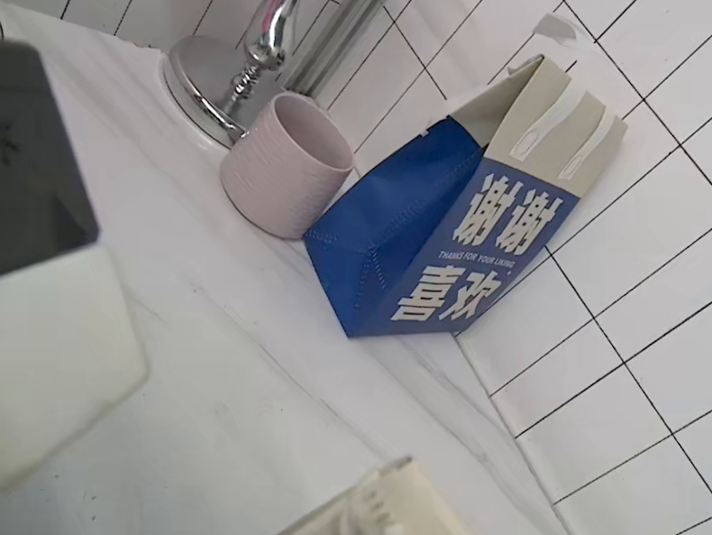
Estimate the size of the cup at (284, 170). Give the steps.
Real span ~ 12.3 cm
Edge pixels: (247, 218), (327, 116)
Apparent span = sqrt((327 - 247)**2 + (218 - 116)**2) = 130 px
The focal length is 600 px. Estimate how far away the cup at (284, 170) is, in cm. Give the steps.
Distance = focal length * real span / apparent span = 600 * 12.3 / 130 = 56.8 cm
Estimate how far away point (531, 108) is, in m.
0.464
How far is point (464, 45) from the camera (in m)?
0.707
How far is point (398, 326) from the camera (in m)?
0.585
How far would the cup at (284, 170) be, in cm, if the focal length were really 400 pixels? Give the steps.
Distance = focal length * real span / apparent span = 400 * 12.3 / 130 = 37.8 cm
